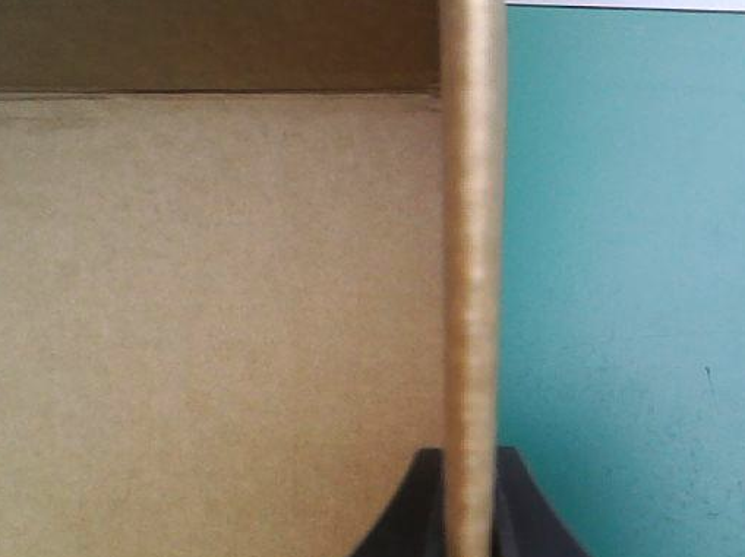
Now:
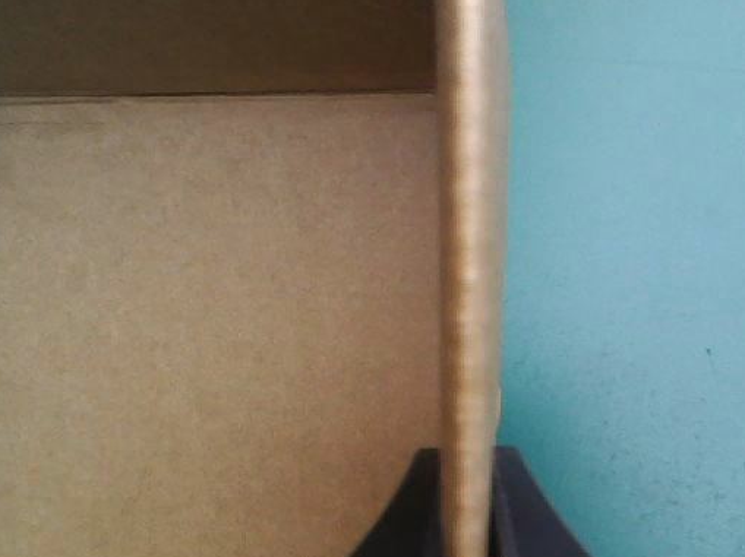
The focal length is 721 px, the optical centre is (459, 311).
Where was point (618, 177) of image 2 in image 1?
[625, 198]
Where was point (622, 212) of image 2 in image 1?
[628, 232]
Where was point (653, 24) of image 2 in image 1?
[666, 48]
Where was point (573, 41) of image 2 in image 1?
[587, 66]
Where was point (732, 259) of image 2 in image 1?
[735, 279]
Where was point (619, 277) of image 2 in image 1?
[623, 295]
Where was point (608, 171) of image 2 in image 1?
[615, 192]
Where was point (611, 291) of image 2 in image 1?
[613, 309]
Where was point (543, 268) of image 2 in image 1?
[549, 285]
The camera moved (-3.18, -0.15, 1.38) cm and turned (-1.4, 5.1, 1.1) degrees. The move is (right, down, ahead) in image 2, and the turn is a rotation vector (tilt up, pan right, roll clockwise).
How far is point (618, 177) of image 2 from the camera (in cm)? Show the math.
Match in image 1: (625, 198)
Lens distortion: small
Corrected for the turn = (625, 198) rotated by (1.4, -5.1, -1.1) degrees = (557, 179)
Disparity in x = 557 - 618 = -61 px
Pixels from centre = 557 - 459 = 98 px
Depth = (focal length · move right - pixels from centre · move ahead) / disparity = (721 · (-3.18) - 98 · 1.38) / (-61) = (-2292.78 - 135.24) / (-61) = -2428.02 / (-61) = 39.8 cm
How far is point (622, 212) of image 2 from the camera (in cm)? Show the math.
Match in image 1: (628, 232)
Lens distortion: small
Corrected for the turn = (628, 232) rotated by (1.4, -5.1, -1.1) degrees = (560, 213)
Disparity in x = 560 - 622 = -62 px
Pixels from centre = 560 - 459 = 101 px
Depth = (focal length · move right - pixels from centre · move ahead) / disparity = (721 · (-3.18) - 101 · 1.38) / (-62) = (-2292.78 - 139.38) / (-62) = -2432.16 / (-62) = 39.2 cm
